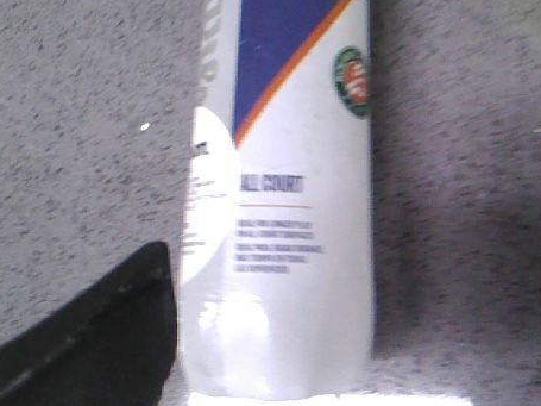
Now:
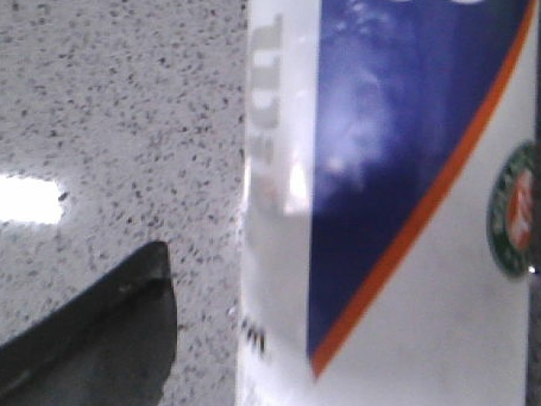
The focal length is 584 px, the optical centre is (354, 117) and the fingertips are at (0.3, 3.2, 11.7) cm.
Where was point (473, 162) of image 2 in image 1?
[323, 40]
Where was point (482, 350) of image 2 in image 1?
[331, 139]
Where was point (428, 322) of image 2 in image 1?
[298, 115]
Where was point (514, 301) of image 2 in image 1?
[352, 124]
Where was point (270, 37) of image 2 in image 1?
out of view
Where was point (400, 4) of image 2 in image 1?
out of view
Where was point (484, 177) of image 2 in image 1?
[329, 51]
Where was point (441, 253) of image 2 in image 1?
[305, 82]
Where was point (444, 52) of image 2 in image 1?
out of view
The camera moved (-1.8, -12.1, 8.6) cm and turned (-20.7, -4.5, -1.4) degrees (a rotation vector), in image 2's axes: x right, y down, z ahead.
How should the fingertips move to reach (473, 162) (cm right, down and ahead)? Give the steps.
Match in image 1: (323, 40)
Lens distortion: small
Corrected for the turn = (323, 40) rotated by (20.7, 4.5, 1.4) degrees = (373, -196)
Disparity in y = -196 - 162 = -358 px
Pixels from centre = -196 - 117 = -313 px
Depth = (focal length * move down - pixels from centre * move ahead) / disparity = (584 * (-12.1) - (-313) * 8.6) / (-358) = (-7066.4 - (-2691.8)) / (-358) = -4374.6 / (-358) = 12.2 cm
Right of the camera = (x - centre x) * depth / focal length = (473 - 354) * 12.2 / 584 = 2.5 cm
Down from the camera = (y - centre y) * depth / focal length = (162 - 117) * 12.2 / 584 = 0.9 cm
From the fingertips = (right, down, depth) - fingertips = (2.5, 0.9, 12.2) - (0.3, 3.2, 11.7) = (2.2, -2.3, 0.5) cm
Is that point where the fingertips would close? no
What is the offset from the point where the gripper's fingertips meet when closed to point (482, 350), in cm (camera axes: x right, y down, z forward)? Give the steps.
Match in image 1: (331, 139)
Lens distortion: small
Corrected for the turn = (331, 139) rotated by (20.7, 4.5, 1.4) degrees = (380, -79)
Disparity in y = -79 - 350 = -429 px
Pixels from centre = -79 - 117 = -196 px
Depth = (focal length * move down - pixels from centre * move ahead) / disparity = (584 * (-12.1) - (-196) * 8.6) / (-429) = (-7066.4 - (-1685.6)) / (-429) = -5380.8 / (-429) = 12.5 cm
Right of the camera = (x - centre x) * depth / focal length = (482 - 354) * 12.5 / 584 = 2.7 cm
Down from the camera = (y - centre y) * depth / focal length = (350 - 117) * 12.5 / 584 = 5.0 cm
From the fingertips = (right, down, depth) - fingertips = (2.7, 5.0, 12.5) - (0.3, 3.2, 11.7) = (2.4, 1.8, 0.8) cm
Is that point where the fingertips would close? no
